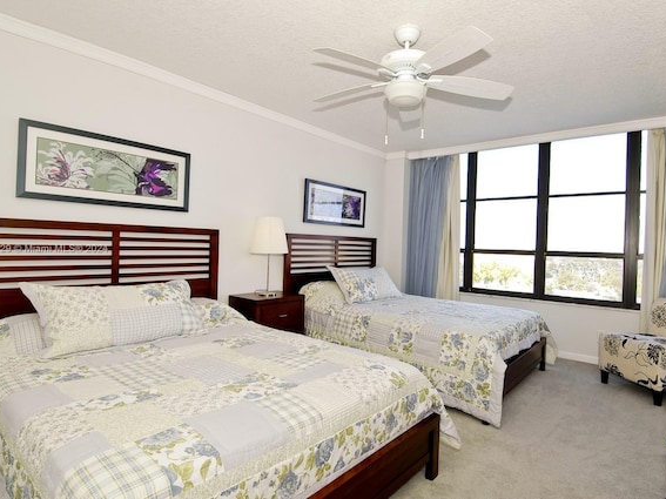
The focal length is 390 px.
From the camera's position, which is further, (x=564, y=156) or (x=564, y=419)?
(x=564, y=156)

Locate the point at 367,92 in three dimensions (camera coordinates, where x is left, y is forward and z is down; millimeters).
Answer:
(-280, 3214, -1299)

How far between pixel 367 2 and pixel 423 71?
45 cm

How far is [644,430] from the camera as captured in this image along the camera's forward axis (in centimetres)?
270

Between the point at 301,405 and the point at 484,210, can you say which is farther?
the point at 484,210

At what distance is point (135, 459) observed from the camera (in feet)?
3.51

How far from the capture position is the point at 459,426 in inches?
107

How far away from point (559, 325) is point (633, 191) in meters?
1.60

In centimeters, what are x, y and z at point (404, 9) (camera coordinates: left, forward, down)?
(-38, 207, -127)

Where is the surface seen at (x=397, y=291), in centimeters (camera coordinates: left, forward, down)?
(-73, 444, 48)

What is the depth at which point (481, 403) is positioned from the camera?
8.99 feet

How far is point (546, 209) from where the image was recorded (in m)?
4.54

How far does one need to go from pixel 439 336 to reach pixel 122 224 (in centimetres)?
249

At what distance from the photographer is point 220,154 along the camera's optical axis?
340cm

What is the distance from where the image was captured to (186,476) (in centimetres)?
107

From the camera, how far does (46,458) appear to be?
1.12 metres

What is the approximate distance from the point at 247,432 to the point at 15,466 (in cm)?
78

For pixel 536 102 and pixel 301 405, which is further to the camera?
pixel 536 102

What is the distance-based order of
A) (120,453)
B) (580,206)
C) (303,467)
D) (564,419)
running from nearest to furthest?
(120,453), (303,467), (564,419), (580,206)

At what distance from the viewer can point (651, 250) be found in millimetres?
3805

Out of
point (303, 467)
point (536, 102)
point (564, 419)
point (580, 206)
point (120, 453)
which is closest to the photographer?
point (120, 453)

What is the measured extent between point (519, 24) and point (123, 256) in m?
2.94

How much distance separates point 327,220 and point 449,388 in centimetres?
231
